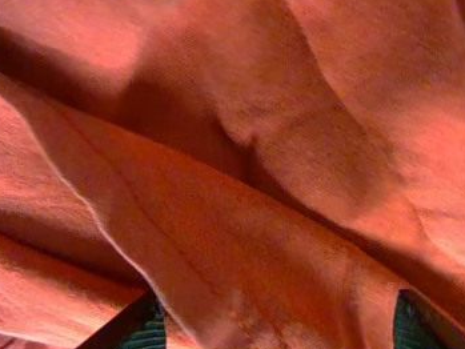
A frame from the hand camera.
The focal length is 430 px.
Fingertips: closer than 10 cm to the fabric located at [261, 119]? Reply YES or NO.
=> YES
